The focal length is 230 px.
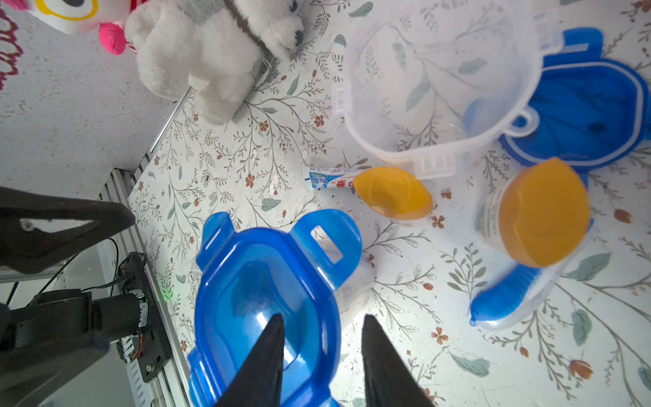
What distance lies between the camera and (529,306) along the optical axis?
0.562 feet

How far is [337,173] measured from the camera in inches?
9.96

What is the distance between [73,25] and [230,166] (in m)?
0.24

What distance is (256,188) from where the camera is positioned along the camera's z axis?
12.57 inches

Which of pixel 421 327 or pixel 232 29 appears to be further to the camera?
pixel 232 29

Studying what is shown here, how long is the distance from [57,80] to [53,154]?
144 millimetres

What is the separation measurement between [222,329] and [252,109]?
301mm

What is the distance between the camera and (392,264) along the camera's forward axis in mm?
226

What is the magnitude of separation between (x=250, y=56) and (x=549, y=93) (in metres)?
0.32

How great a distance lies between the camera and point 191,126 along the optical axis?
41.0cm

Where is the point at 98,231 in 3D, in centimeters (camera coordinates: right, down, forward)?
(-13.2, 1.8, 13.3)

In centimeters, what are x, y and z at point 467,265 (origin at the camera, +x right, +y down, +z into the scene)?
(12.6, 5.3, 19.8)

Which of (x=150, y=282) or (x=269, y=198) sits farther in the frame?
(x=150, y=282)

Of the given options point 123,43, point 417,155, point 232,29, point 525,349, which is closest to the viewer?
point 417,155

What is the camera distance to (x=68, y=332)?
0.29 metres

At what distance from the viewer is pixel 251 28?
0.913 ft

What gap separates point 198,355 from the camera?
0.12m
